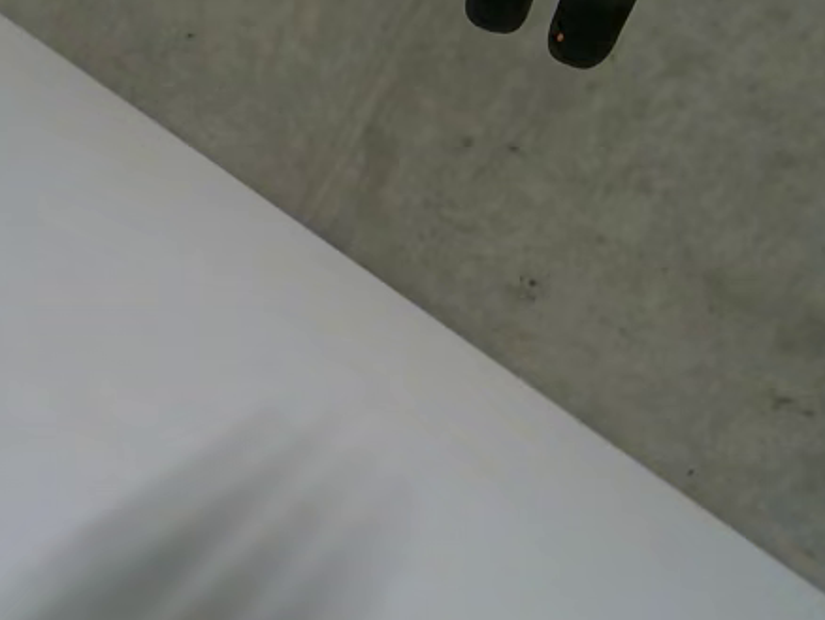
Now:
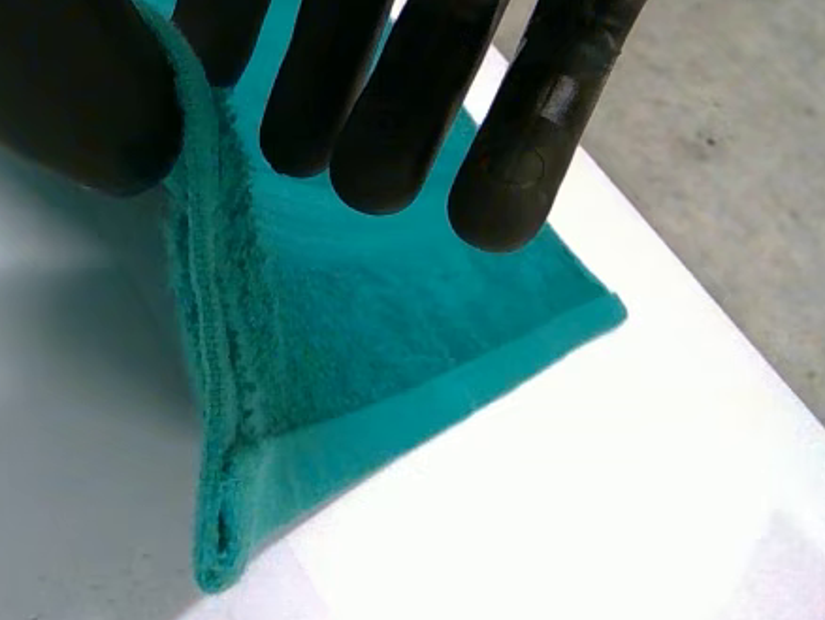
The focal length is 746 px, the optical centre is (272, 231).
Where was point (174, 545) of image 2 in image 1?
out of view
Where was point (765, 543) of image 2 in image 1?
out of view
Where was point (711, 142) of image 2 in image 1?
[533, 283]
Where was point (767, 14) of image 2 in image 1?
[538, 165]
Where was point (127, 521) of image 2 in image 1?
out of view
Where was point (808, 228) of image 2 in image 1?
[639, 341]
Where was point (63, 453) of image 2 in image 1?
out of view
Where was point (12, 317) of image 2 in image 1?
out of view
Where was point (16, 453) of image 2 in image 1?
out of view
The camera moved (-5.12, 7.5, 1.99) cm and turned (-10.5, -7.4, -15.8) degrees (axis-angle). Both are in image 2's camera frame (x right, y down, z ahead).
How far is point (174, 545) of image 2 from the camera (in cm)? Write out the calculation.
Match in image 1: out of view, so can't triangulate
Estimated depth ≈ 16.9 cm
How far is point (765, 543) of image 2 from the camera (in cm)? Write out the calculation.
Match in image 1: out of view, so can't triangulate
Estimated depth ≈ 35.6 cm
